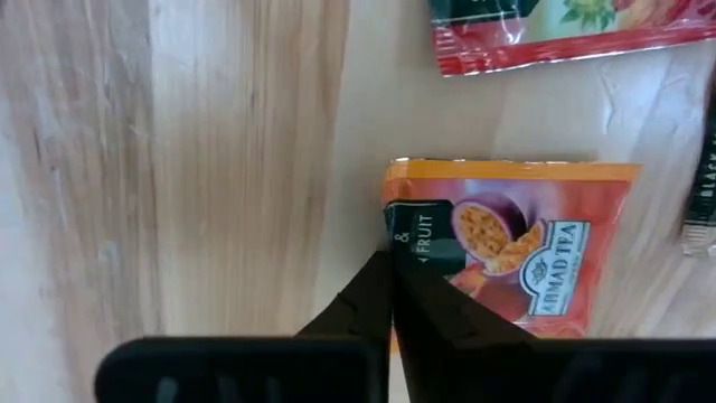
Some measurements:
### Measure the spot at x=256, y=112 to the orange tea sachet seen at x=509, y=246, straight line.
7.8 centimeters

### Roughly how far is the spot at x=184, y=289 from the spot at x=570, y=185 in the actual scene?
11.2 centimeters

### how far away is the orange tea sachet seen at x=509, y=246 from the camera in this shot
10.4 centimeters

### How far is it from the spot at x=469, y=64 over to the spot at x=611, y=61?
4.1 centimeters

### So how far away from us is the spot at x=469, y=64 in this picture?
8.9 centimeters

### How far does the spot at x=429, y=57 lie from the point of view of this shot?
8.8 centimeters

